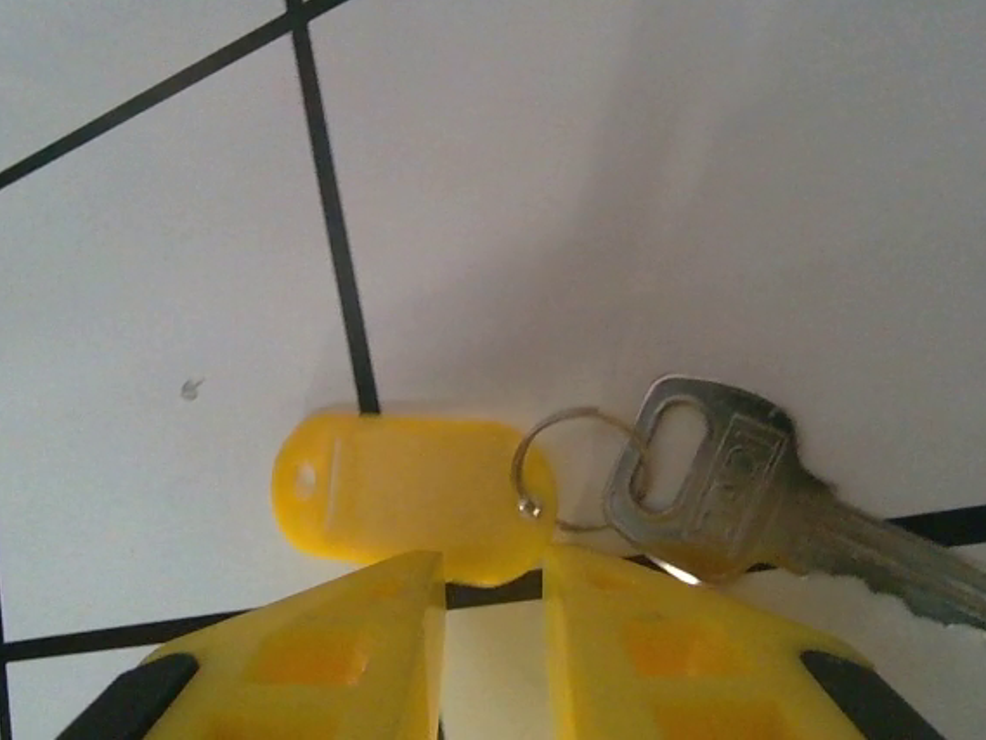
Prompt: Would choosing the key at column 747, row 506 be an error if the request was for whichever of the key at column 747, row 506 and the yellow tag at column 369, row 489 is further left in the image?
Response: yes

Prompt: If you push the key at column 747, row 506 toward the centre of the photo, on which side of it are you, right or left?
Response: right

